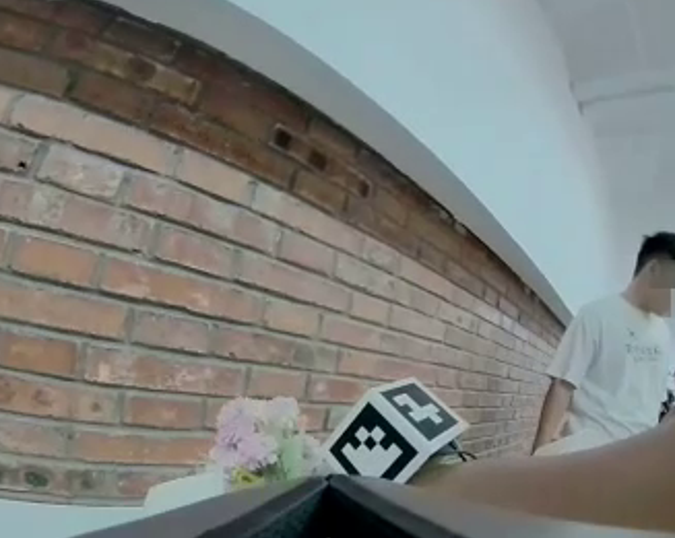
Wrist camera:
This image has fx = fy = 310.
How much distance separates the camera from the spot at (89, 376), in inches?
12.6 in
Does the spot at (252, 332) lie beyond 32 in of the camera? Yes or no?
No
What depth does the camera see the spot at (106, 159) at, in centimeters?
35.7 cm
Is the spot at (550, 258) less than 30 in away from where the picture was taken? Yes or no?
No
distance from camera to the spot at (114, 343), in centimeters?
34.7 cm
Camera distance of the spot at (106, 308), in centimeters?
34.6 cm
